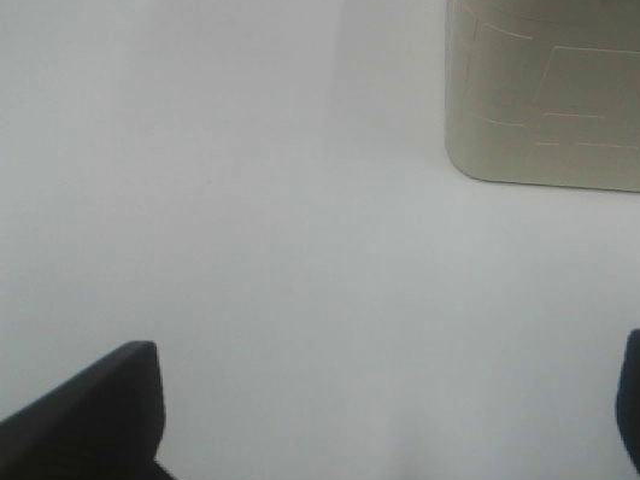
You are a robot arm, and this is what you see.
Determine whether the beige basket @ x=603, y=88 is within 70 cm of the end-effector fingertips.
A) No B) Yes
B) Yes
